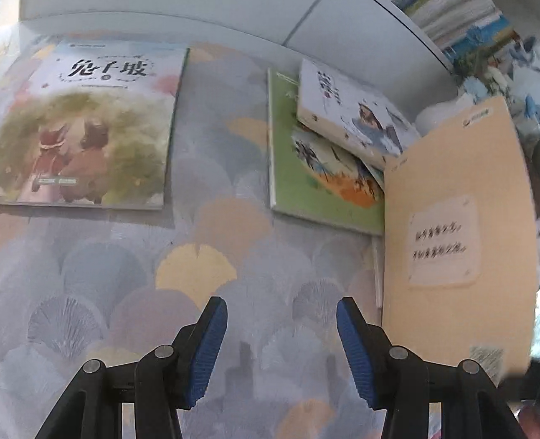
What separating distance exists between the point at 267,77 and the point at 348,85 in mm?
153

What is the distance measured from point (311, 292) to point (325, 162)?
139mm

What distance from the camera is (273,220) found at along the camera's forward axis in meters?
0.218

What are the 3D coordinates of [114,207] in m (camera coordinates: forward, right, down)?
(0.151, -0.105, -0.010)

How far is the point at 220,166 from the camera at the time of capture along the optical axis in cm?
21.3

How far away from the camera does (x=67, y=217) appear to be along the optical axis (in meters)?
0.138

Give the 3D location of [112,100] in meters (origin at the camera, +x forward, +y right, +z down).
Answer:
(0.187, -0.146, -0.112)

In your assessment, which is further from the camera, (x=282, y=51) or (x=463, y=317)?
(x=282, y=51)

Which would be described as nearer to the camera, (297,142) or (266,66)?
(297,142)

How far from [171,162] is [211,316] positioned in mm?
143

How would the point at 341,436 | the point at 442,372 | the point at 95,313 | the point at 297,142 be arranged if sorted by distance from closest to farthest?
the point at 442,372 → the point at 95,313 → the point at 341,436 → the point at 297,142

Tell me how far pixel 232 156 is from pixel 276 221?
0.070 m

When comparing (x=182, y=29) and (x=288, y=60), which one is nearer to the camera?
(x=182, y=29)

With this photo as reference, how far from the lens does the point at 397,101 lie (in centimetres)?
54.7

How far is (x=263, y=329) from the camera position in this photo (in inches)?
6.95

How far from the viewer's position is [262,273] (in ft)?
0.635

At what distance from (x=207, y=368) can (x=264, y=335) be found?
10.4 centimetres

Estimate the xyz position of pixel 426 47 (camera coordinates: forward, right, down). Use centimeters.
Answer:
(38.1, 32.5, -37.5)

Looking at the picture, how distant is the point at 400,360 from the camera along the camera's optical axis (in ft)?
0.217

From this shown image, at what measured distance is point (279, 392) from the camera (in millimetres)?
161

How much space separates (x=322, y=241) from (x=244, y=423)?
0.170 m

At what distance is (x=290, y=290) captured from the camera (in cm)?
19.9

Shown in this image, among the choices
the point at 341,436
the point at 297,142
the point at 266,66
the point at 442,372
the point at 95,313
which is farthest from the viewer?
the point at 266,66
